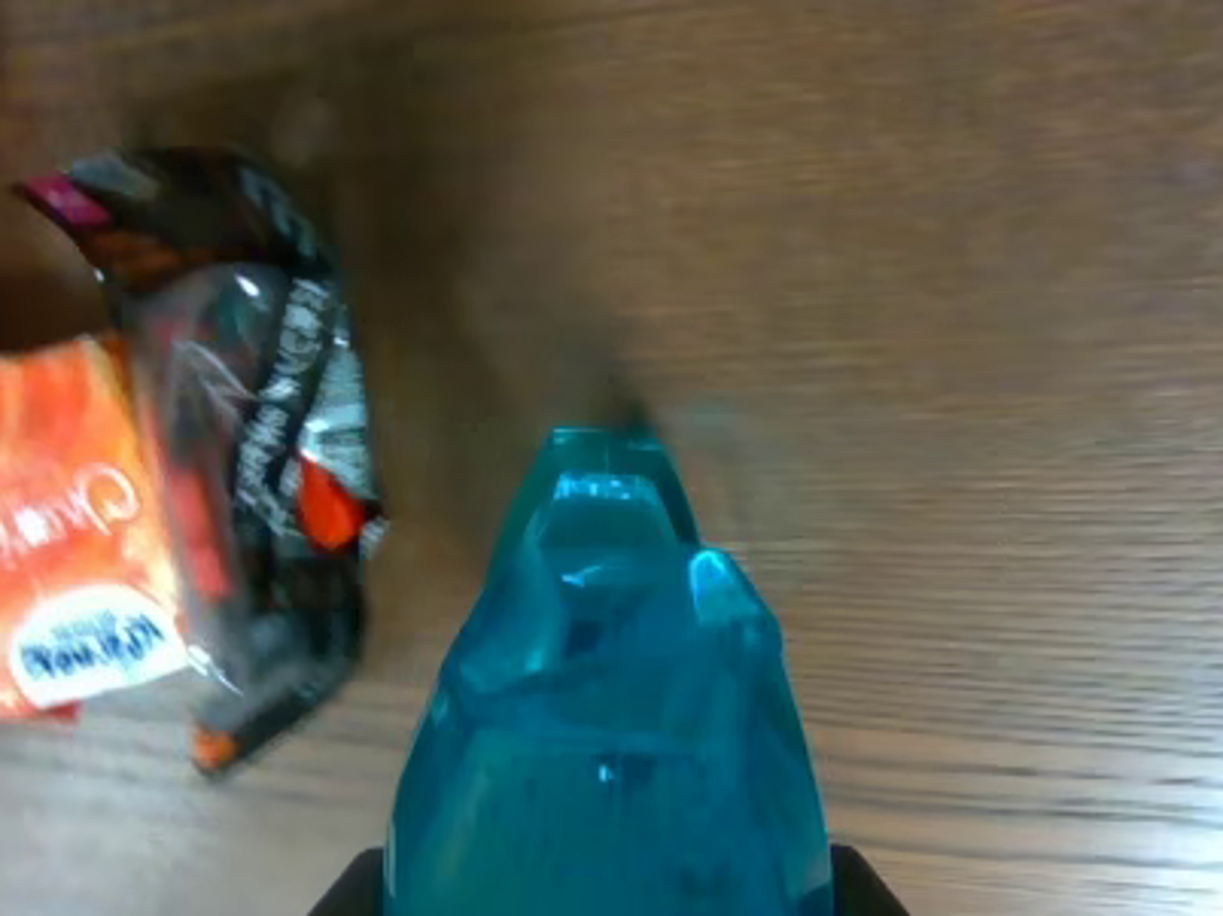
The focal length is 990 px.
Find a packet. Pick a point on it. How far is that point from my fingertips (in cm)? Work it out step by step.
Where the fingertips would meet: at (597, 907), depth ≈ 9.5 cm
Packet: at (187, 226), depth ≈ 19.1 cm
Forward = object depth - fingertip depth = 19.1 - 9.5 = 9.6 cm
Right of the fingertips ≈ -8.0 cm
Down from the fingertips ≈ -9.7 cm
Straight-line distance = sqrt(forward^2 + right^2 + down^2) = sqrt(9.6^2 + (-8.0)^2 + (-9.7)^2) = 15.8 cm
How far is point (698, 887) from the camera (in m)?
0.080
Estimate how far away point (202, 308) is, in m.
0.192
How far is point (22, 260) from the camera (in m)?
0.228
